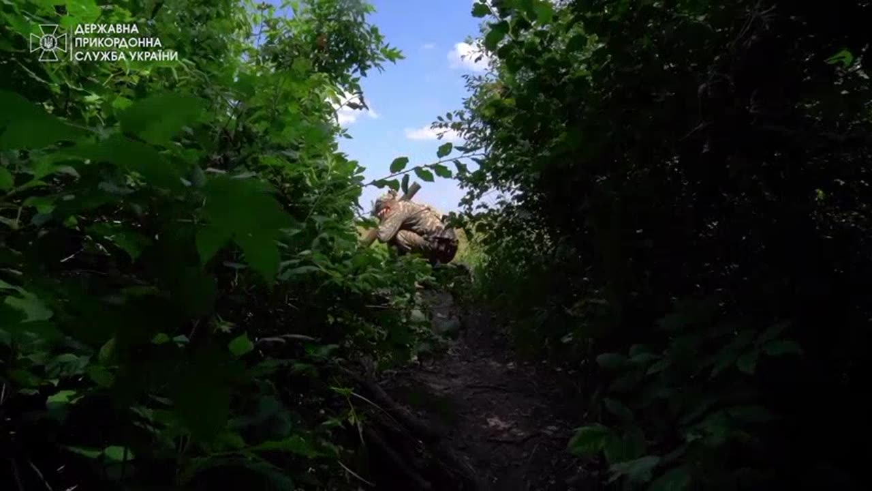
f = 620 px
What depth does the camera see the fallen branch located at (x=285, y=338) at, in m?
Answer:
3.58 meters
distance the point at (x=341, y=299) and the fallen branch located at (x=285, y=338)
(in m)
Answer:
0.45 meters
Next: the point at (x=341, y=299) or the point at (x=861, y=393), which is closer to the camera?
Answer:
The point at (x=861, y=393)
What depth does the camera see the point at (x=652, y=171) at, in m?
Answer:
3.59 meters
